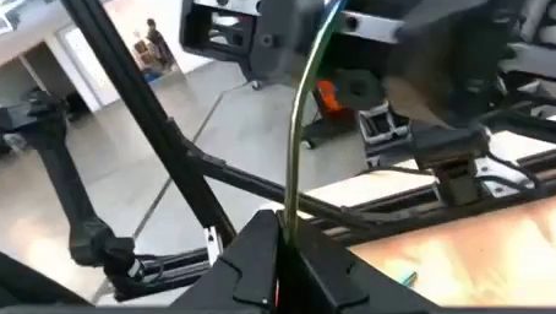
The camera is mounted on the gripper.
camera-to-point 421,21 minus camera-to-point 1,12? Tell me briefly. About -414 cm.
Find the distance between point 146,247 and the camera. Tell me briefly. Around 263 cm.
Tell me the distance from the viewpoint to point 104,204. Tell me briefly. It's 352 cm away.
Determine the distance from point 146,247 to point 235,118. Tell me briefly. Just about 181 cm.
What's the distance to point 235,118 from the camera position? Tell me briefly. The depth is 405 cm.
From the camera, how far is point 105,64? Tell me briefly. I'd estimate 51 cm.
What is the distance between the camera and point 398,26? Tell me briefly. Looks like 17 cm.
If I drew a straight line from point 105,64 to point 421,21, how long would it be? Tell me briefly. Roughly 46 cm.
